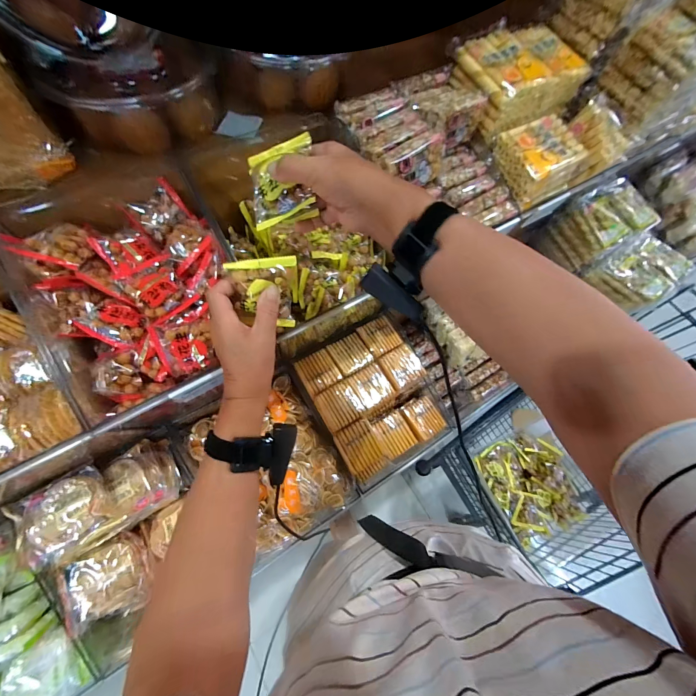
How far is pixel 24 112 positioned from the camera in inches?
13.68

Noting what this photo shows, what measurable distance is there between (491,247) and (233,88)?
478 millimetres

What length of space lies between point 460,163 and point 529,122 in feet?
0.506

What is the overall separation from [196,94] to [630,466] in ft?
2.038

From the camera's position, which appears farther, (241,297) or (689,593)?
(241,297)

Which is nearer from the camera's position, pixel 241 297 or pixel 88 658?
pixel 241 297

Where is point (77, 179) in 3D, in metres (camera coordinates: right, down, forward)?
(-0.411, -0.255, 0.450)

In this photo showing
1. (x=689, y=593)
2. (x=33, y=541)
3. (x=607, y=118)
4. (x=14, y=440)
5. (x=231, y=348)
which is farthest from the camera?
(x=607, y=118)

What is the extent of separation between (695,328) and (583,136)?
1.950 feet

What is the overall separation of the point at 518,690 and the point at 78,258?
1.892 feet

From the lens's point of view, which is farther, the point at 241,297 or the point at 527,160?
the point at 527,160

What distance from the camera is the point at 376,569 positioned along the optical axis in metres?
0.353

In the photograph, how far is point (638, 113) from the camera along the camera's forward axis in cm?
52.3

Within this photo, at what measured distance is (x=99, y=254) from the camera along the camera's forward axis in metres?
0.399

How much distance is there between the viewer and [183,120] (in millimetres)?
424

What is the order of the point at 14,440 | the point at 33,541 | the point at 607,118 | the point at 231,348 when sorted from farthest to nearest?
the point at 607,118 > the point at 33,541 > the point at 14,440 > the point at 231,348

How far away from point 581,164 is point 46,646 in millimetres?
1202

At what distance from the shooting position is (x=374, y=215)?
278mm

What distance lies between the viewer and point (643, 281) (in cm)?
66.1

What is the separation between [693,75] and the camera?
18.15 inches

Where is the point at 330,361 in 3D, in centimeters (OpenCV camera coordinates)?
(-3.5, 2.8, 60.4)

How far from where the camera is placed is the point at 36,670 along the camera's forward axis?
44.3 centimetres

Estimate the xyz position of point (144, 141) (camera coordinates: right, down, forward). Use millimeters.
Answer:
(-290, -294, 422)
